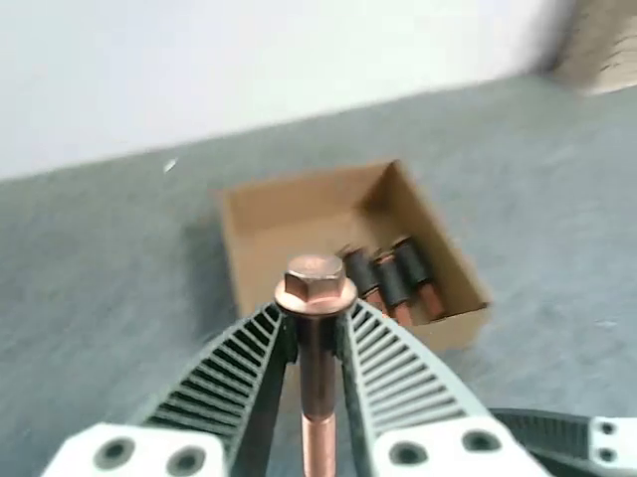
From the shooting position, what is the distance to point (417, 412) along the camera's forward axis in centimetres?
8.4

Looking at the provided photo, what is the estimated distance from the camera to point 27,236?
375mm

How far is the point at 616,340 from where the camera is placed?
1.056ft

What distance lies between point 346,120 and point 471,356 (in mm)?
292

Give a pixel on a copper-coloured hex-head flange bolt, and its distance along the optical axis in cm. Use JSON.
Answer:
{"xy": [316, 290], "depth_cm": 11.5}

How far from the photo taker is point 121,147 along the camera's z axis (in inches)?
17.59

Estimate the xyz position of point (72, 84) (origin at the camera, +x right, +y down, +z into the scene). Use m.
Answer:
(-0.214, -0.134, 0.393)

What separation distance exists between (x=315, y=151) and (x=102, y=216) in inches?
8.21

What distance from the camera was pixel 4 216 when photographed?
0.39 metres

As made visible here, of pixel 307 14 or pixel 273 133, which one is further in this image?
pixel 273 133

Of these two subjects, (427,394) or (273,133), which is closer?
(427,394)

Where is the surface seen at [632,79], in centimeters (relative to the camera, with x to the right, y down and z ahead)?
(39.1, -19.9, 55.7)

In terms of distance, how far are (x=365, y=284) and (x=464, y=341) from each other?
77 millimetres

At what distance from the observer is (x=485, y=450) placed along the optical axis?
0.248 ft

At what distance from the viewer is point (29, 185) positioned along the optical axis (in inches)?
16.41

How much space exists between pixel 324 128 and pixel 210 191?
0.15 meters

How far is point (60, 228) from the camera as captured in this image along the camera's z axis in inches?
15.05

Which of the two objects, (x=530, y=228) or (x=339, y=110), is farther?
(x=339, y=110)
